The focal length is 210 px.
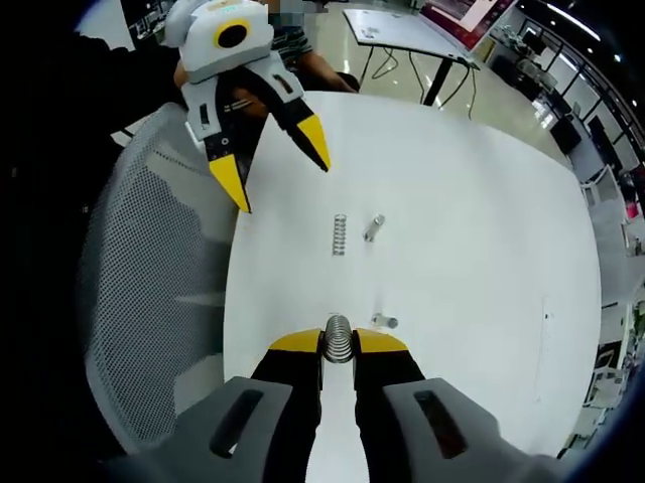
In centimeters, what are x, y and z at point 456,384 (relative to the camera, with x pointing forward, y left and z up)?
(21.4, -18.1, -20.8)

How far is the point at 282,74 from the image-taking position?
142 mm

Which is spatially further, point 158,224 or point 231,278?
point 231,278

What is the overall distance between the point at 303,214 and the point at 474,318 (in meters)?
0.292

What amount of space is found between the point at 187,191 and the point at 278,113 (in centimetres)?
16.7

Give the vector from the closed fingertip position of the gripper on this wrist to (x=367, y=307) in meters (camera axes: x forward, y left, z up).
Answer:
(0.126, -0.042, -0.021)

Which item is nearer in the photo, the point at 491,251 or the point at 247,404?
the point at 247,404

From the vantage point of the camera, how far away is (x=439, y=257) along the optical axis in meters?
0.275

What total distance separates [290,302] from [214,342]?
0.141 m

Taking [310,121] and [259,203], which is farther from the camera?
[259,203]

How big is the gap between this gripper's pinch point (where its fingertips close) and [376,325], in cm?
13.5

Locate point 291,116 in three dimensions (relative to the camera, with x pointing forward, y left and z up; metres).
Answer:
(0.152, 0.031, 0.102)

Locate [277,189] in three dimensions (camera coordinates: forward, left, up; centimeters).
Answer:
(30.0, 7.6, 7.4)

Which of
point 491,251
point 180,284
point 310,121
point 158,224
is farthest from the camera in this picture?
point 491,251

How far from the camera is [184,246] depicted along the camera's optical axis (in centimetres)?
22.9

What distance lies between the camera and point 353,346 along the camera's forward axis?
3.94 inches

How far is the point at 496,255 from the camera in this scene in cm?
28.0

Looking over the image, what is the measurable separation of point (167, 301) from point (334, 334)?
21.9 cm

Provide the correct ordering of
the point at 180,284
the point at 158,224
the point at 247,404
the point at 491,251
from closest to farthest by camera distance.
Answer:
the point at 247,404 → the point at 158,224 → the point at 180,284 → the point at 491,251

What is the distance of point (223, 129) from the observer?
5.28 inches

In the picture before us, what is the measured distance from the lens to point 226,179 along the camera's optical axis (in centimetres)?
14.0

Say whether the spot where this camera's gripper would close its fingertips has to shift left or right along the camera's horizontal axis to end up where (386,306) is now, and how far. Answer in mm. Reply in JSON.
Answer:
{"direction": "right", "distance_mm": 67}

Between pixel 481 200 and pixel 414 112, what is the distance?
0.233 m

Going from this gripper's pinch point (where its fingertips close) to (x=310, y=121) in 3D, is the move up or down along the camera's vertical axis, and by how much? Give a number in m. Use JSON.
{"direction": "up", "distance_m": 0.161}

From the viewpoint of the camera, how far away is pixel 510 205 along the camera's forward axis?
1.034ft

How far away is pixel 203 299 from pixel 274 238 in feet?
0.443

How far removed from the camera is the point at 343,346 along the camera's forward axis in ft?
0.340
